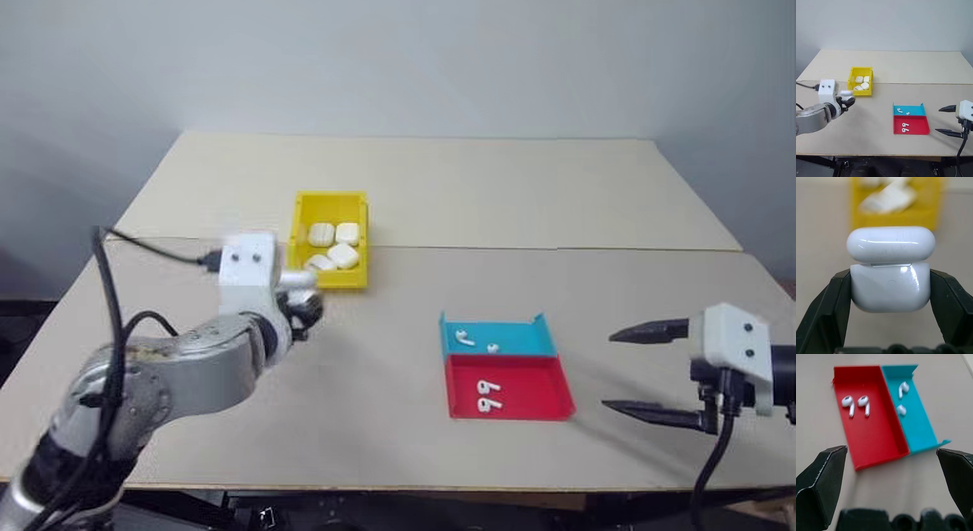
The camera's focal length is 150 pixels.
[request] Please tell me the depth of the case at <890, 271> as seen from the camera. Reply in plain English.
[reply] I'd estimate 8.6 cm.
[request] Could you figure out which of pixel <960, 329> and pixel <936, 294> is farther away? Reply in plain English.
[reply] The more distant is pixel <936, 294>.
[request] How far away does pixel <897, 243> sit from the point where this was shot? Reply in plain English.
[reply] Close to 8.0 cm.
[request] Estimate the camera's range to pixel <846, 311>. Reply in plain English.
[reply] Looks like 7.8 cm.
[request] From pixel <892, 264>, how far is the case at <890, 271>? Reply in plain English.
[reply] Around 0.4 cm.
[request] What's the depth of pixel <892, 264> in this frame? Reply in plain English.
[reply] That's 8.6 cm.
